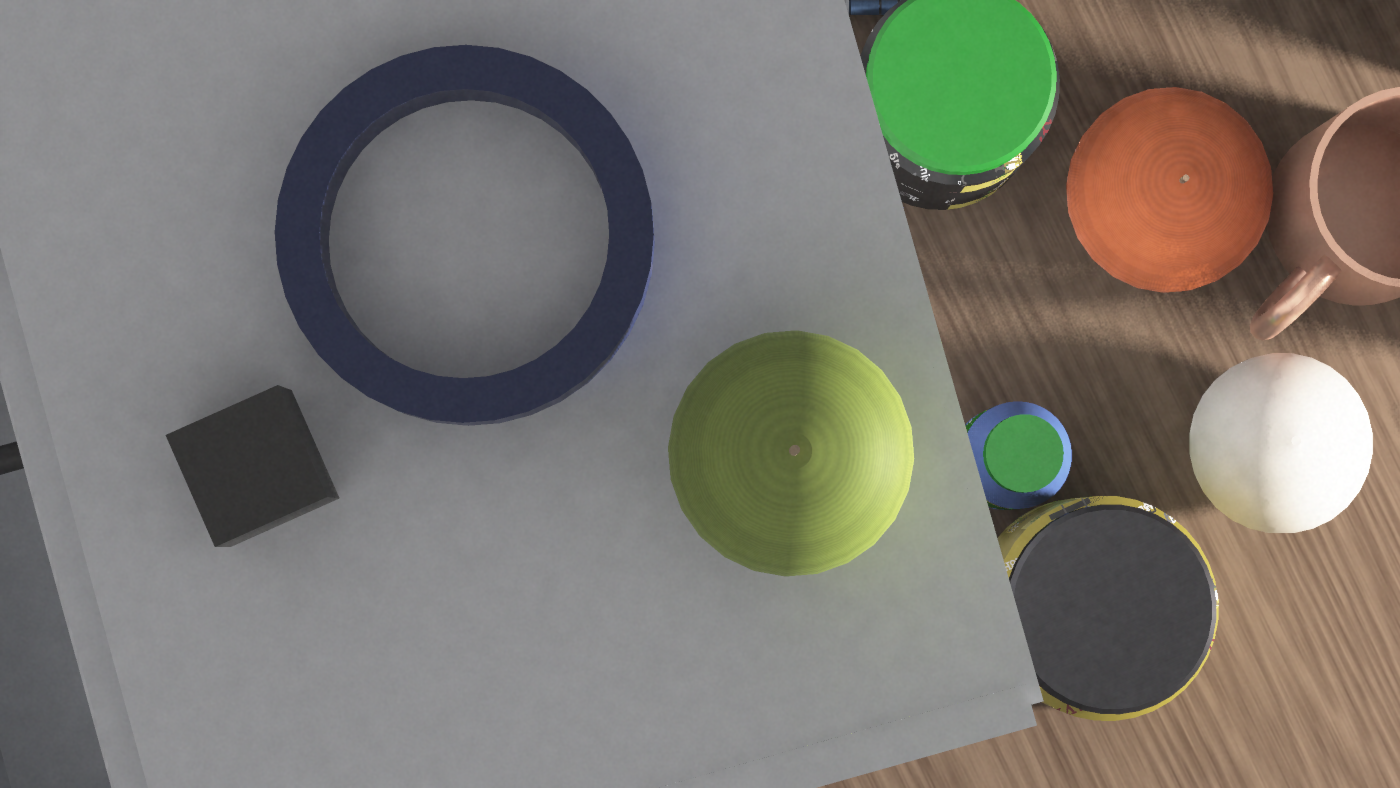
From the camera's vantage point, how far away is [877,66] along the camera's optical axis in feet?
4.31

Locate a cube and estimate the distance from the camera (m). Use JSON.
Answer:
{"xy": [252, 466], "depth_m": 0.906}

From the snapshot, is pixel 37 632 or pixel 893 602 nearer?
pixel 893 602

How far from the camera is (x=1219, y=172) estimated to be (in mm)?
1365

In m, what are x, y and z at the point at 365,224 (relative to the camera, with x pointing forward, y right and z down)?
(0.940, -0.090, -0.046)

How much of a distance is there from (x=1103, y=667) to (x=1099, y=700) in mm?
12

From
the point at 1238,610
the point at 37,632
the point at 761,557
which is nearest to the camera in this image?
the point at 761,557

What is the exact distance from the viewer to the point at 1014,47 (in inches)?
51.68

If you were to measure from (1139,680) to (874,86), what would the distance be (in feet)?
0.80

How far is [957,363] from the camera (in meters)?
1.44

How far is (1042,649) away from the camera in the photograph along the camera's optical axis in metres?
1.31

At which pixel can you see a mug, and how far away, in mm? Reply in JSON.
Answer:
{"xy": [1346, 211], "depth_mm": 1434}

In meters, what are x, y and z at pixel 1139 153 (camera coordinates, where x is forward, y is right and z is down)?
(1.367, 0.172, -0.094)

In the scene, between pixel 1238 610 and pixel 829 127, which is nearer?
pixel 829 127

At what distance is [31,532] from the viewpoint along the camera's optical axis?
1.13m

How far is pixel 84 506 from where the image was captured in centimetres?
93.7

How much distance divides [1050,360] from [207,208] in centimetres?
56.9

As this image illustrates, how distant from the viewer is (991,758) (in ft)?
4.69
